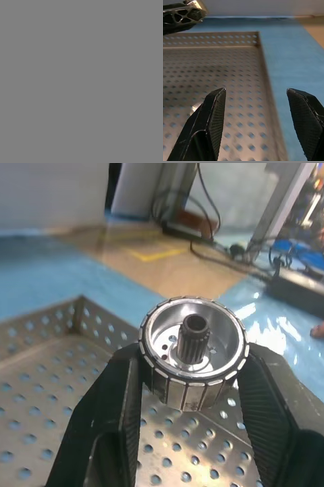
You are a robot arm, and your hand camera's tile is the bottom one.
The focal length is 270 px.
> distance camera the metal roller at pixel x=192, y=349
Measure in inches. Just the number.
3.4
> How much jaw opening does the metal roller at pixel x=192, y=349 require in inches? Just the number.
1.4
